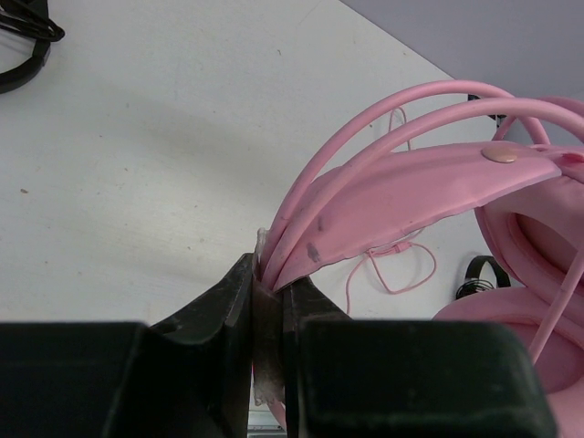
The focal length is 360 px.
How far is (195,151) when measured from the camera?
0.480 metres

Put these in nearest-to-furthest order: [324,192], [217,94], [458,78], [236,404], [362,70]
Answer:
1. [236,404]
2. [324,192]
3. [217,94]
4. [362,70]
5. [458,78]

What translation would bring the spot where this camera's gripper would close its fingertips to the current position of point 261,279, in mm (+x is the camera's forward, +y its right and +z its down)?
(-29, -3, 2)

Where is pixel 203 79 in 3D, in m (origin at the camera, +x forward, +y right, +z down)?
(0.500, -0.115, -0.200)

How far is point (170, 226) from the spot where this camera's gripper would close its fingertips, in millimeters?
332

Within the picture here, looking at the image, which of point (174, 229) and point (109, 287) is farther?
point (174, 229)

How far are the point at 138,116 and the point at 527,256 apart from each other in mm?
436

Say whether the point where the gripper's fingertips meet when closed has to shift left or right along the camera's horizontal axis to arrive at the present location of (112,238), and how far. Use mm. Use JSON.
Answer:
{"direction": "left", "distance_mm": 196}

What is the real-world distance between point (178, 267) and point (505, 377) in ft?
1.462

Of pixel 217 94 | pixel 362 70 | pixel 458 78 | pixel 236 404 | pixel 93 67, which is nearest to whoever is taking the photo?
pixel 236 404

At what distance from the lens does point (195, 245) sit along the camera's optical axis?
463mm

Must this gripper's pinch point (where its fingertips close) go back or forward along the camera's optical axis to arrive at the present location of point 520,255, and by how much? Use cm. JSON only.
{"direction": "forward", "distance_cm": 4.2}

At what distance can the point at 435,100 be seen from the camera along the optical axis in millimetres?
752

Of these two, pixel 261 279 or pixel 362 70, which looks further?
pixel 362 70

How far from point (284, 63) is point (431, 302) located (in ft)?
1.620

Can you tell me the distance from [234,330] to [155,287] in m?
0.385

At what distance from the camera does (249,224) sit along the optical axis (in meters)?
0.504

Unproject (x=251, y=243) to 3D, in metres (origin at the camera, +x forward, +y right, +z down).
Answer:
(0.501, -0.047, 0.029)

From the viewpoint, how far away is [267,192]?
20.69 inches

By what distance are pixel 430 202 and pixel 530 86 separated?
2.966 feet

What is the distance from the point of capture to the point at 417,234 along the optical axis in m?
0.664

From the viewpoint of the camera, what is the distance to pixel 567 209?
0.147 metres

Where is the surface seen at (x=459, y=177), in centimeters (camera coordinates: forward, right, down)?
(11.8, 5.7, -1.5)

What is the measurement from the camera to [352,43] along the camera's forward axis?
656 millimetres

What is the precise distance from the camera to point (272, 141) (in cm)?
54.2

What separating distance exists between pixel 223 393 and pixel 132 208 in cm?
40.6

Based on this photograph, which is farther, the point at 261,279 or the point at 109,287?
the point at 109,287
